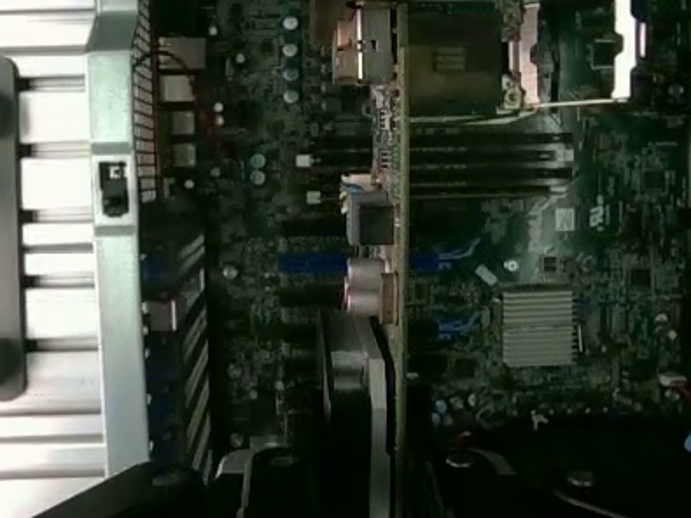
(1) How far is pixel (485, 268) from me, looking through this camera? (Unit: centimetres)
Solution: 41.2 cm.
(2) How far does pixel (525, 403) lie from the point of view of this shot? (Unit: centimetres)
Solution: 42.7 cm.
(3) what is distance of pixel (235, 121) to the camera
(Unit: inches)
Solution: 15.4 in.
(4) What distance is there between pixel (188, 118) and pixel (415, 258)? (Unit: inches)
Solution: 6.0 in.
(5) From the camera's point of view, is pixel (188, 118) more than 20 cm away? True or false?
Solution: True.
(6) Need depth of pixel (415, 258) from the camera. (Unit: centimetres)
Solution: 40.6 cm.
